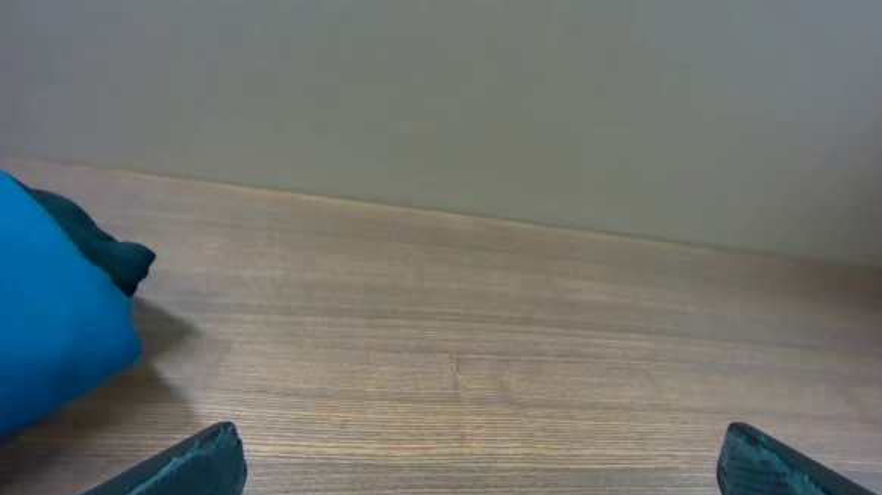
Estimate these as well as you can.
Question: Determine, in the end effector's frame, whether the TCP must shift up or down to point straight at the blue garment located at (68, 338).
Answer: Down

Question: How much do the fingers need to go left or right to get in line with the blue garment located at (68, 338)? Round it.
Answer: 8 inches left

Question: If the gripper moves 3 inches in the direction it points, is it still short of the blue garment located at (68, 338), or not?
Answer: Yes

